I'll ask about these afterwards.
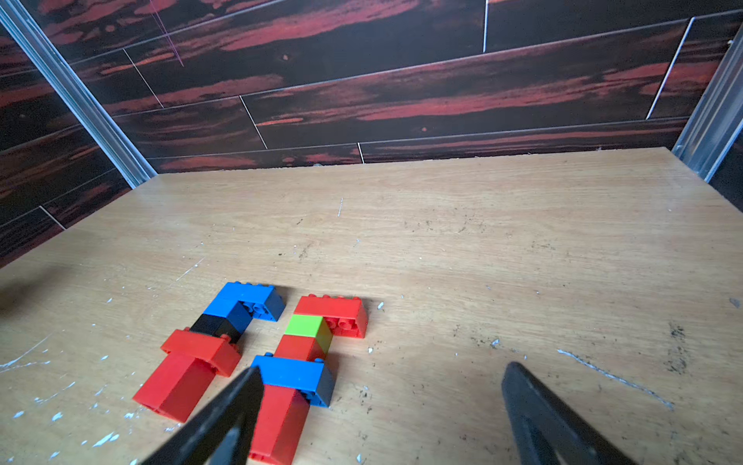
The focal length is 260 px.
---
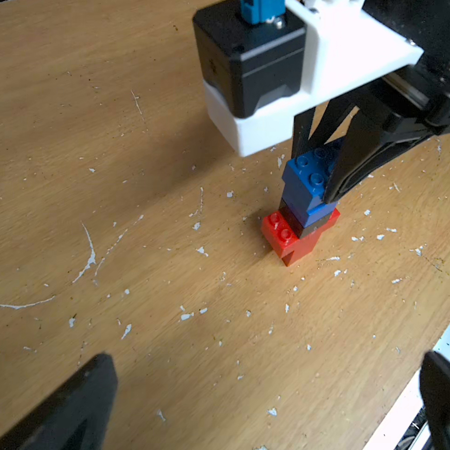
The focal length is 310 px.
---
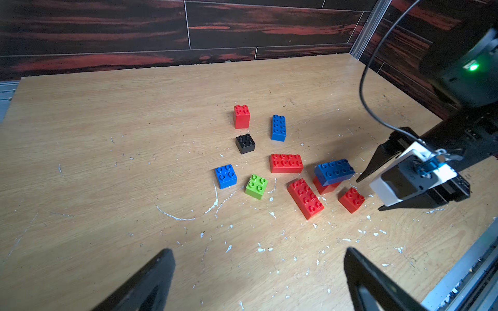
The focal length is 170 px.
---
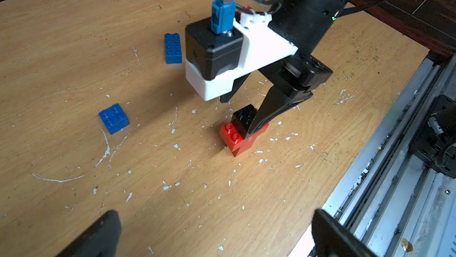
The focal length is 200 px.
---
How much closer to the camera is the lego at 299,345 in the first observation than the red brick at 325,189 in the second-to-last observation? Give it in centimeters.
10.7 centimeters
